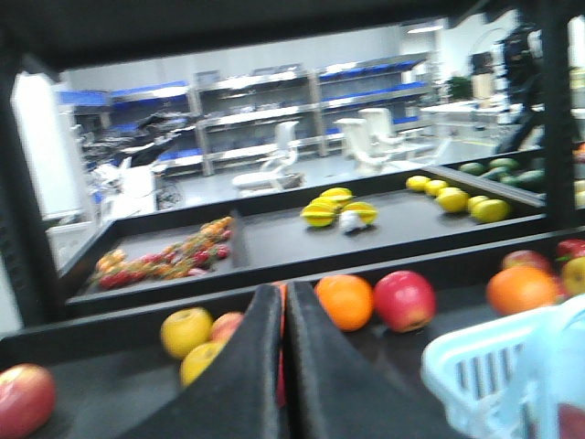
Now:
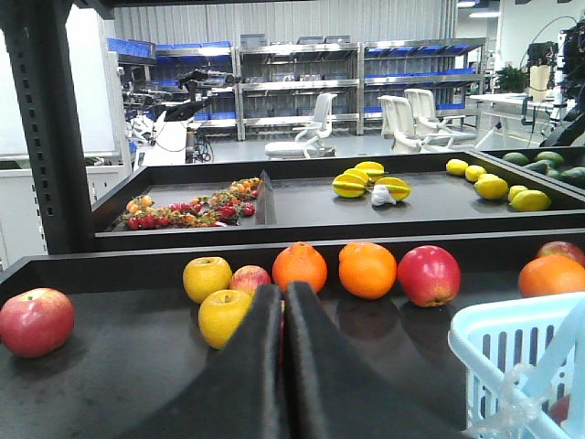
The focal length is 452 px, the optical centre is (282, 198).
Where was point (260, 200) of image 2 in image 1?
[234, 240]
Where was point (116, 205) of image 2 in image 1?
[86, 265]
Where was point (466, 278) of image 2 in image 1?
[442, 296]
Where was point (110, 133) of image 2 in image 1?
[72, 192]
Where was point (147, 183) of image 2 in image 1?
[117, 236]
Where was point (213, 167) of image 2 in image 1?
[182, 212]
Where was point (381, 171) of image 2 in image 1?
[348, 196]
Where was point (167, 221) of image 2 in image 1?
[141, 275]
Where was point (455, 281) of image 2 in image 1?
[429, 303]
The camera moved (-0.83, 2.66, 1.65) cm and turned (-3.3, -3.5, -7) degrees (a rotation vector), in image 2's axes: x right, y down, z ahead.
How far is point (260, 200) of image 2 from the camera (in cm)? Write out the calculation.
Match in image 1: (234, 240)
Lens distortion: small
Corrected for the turn = (234, 240) rotated by (3.3, 3.5, 7) degrees = (259, 209)
Parallax in y = 209 - 200 = 9 px, too small to triangulate
Depth ≈ 125.5 cm
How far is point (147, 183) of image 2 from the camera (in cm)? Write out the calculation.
Match in image 1: (117, 236)
Lens distortion: small
Corrected for the turn = (117, 236) rotated by (3.3, 3.5, 7) degrees = (146, 191)
Parallax in y = 191 - 183 = 8 px, too small to triangulate
Depth ≈ 152.4 cm
